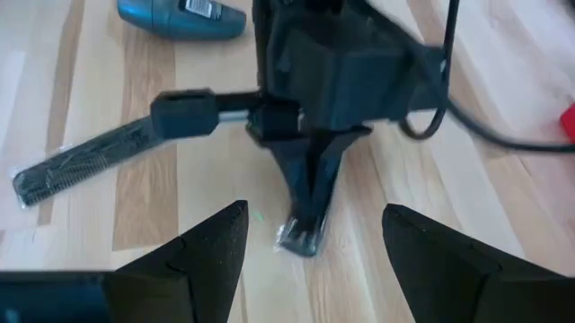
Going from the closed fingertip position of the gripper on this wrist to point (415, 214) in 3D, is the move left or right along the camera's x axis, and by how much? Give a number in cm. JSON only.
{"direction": "right", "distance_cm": 3.0}

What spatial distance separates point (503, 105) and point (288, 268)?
0.870 ft

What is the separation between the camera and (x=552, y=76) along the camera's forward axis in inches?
12.22

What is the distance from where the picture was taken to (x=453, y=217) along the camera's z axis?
23.6cm

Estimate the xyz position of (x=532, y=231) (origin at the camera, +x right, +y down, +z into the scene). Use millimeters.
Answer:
(200, 57, 237)

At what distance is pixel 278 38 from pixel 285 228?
0.137 metres

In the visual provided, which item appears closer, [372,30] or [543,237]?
[372,30]

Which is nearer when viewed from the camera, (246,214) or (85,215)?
(246,214)

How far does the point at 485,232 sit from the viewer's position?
23.3 cm

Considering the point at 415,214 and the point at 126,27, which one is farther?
the point at 126,27

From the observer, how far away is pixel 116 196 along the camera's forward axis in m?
0.222

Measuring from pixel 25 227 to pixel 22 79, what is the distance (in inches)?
5.50

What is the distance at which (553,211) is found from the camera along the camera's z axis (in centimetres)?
24.5

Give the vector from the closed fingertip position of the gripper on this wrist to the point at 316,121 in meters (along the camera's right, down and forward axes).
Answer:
(0.002, -0.036, 0.014)

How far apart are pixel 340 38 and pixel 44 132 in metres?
0.255

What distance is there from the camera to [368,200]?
0.237 meters

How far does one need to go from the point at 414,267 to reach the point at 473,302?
0.86 inches

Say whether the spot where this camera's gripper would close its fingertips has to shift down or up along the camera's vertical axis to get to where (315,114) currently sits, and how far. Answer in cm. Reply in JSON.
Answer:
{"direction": "up", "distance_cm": 3.9}

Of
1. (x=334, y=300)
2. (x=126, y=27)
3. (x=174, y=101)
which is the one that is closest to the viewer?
(x=174, y=101)

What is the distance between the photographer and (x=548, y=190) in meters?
0.253

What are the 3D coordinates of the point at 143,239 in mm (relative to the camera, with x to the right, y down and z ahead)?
(-105, 56, 211)

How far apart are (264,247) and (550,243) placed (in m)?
0.230

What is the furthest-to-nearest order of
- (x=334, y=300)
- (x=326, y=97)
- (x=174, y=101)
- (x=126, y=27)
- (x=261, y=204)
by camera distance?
1. (x=126, y=27)
2. (x=261, y=204)
3. (x=334, y=300)
4. (x=174, y=101)
5. (x=326, y=97)

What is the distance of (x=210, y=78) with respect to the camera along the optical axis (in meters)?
0.275

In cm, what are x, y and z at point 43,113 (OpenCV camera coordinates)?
(-20.8, -4.2, 24.6)

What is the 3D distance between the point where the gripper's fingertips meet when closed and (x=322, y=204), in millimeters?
105

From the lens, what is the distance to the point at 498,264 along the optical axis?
0.200 feet
